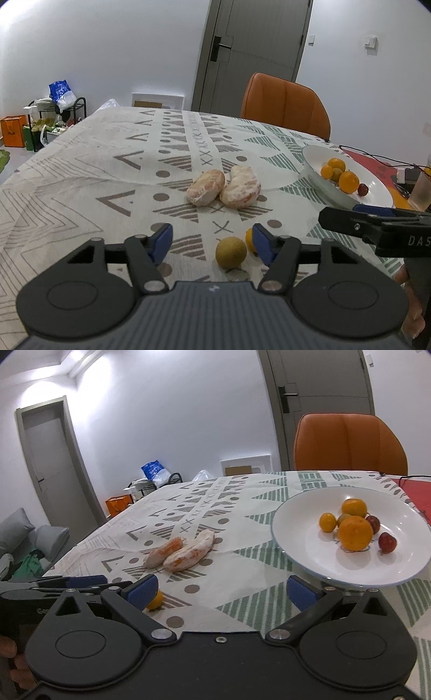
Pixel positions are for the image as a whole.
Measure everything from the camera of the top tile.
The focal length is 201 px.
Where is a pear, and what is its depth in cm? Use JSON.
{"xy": [231, 252], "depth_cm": 15.4}
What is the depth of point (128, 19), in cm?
114.0
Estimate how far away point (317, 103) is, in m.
0.815
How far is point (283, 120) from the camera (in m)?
0.844
